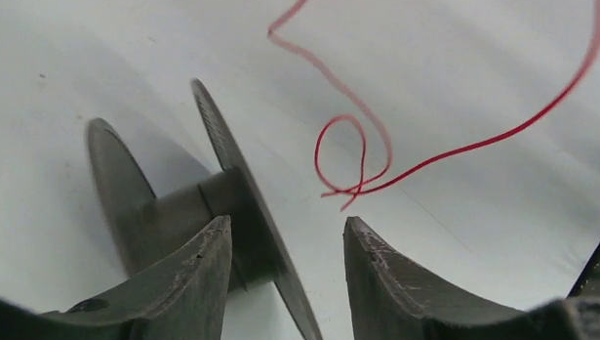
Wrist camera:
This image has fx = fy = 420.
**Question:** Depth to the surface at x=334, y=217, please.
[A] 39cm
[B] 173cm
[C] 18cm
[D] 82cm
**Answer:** A

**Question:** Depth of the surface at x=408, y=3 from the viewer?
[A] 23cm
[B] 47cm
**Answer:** B

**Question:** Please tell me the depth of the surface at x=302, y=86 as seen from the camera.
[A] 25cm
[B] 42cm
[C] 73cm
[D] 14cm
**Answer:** B

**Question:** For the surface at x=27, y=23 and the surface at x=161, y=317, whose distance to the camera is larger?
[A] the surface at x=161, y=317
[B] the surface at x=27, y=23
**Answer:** B

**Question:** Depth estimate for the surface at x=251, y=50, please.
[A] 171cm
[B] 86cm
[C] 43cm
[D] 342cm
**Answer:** C

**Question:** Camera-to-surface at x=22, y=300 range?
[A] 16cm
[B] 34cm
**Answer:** B

